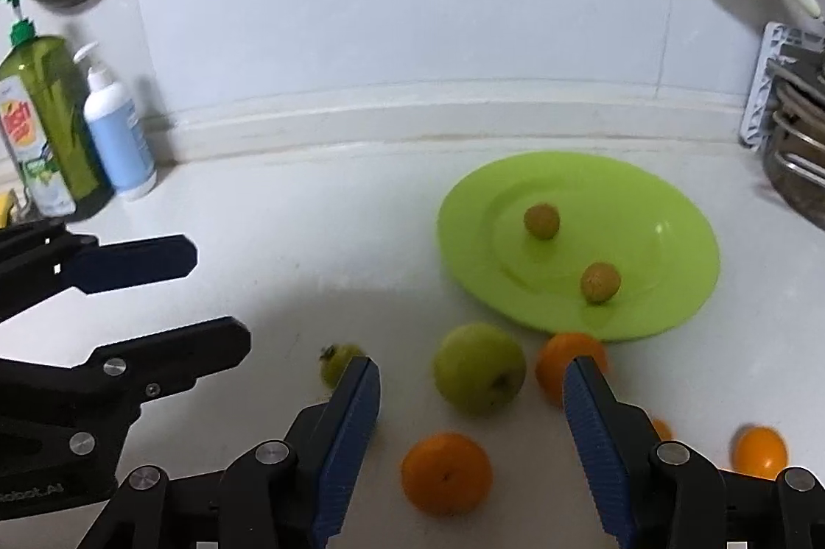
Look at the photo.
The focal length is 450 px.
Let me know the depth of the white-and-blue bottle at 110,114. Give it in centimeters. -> 34.9 cm.
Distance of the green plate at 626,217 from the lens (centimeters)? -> 37.1 cm.
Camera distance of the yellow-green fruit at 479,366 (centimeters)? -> 21.8 cm.
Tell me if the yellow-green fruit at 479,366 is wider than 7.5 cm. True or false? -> False.
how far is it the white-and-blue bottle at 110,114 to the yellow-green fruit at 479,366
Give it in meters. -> 0.448 m.
